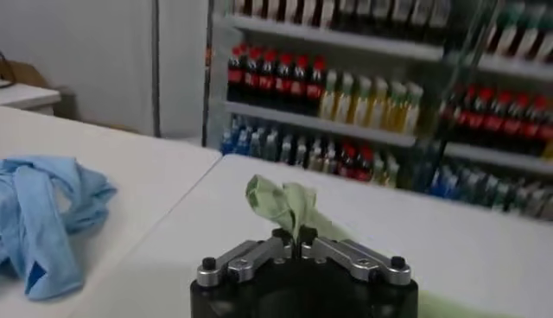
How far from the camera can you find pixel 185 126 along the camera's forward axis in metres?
2.118

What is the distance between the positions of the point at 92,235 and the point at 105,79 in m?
2.070

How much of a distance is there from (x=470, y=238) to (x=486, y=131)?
962 millimetres

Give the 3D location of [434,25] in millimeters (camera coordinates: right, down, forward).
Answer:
(623, -537, 1120)

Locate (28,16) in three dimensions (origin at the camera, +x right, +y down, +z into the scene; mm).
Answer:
(-1712, -982, 1930)

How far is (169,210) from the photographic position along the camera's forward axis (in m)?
0.427

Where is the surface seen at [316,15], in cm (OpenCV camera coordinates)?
(16.1, -59.7, 116.8)

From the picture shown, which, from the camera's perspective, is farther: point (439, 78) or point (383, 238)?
point (439, 78)

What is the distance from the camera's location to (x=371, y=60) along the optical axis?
1.440 metres

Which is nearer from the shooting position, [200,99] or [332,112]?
[332,112]

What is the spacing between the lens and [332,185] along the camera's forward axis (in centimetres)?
56.1

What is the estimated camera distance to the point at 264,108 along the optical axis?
4.130 ft

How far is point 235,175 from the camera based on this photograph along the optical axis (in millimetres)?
540

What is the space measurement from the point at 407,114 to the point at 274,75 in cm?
59.9

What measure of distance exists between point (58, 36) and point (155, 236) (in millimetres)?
2297

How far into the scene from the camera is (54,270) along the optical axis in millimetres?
287

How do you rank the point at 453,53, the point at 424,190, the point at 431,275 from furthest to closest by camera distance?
the point at 424,190 > the point at 453,53 > the point at 431,275

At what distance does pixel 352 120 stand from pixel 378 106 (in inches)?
4.69

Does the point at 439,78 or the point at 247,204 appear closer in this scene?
the point at 247,204

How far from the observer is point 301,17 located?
1.180 m

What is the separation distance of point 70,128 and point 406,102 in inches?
46.90

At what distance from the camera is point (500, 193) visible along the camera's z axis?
125.3cm

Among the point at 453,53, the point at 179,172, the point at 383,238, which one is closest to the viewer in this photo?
the point at 383,238
